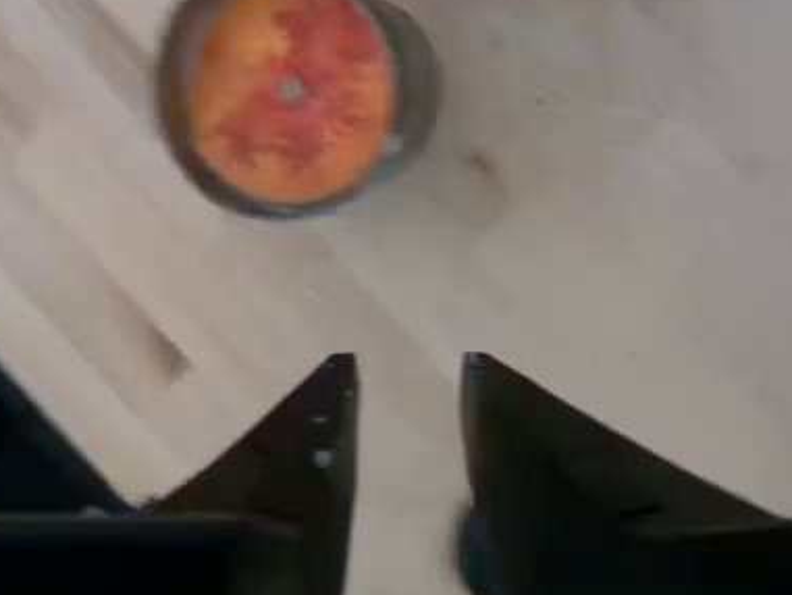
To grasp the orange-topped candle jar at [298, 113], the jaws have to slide left.
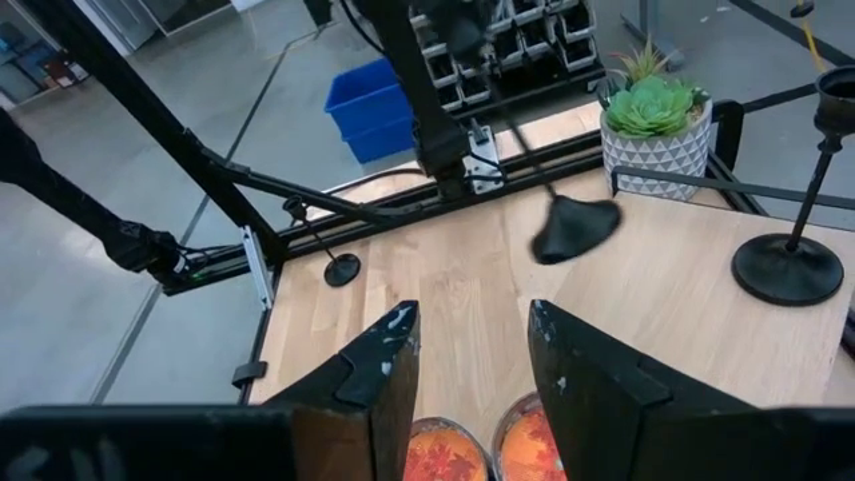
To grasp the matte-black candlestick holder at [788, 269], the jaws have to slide right.
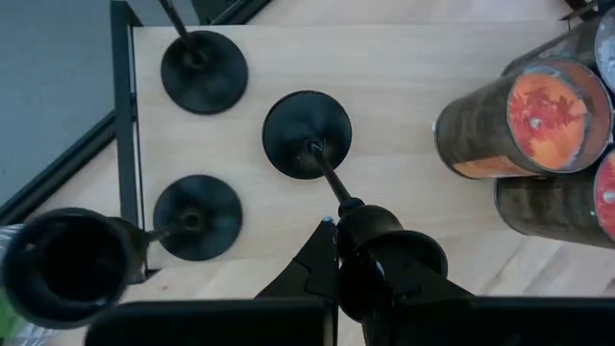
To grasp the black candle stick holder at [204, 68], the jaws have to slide left.
